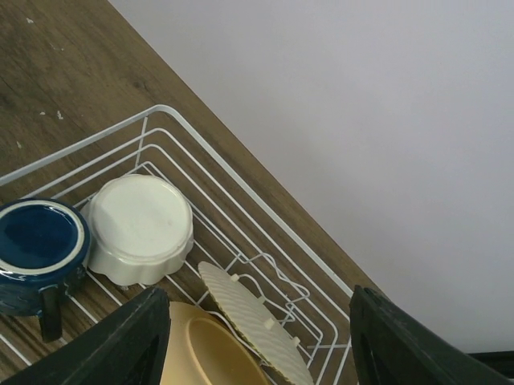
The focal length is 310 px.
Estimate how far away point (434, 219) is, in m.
0.473
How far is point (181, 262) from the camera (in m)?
0.391
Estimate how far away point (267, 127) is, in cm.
55.2
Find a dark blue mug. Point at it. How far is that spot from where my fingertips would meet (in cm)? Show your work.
Where the fingertips would meet: at (260, 305), depth ≈ 9.5 cm
Dark blue mug: at (45, 237), depth ≈ 26.8 cm
Ahead = object depth − fingertip depth = 26.8 − 9.5 = 17.3 cm
Right of the fingertips ≈ -18.3 cm
Down from the fingertips ≈ 0.4 cm
Distance = √(ahead² + right² + down²) = √(17.3² + (-18.3)² + 0.4²) = 25.2 cm
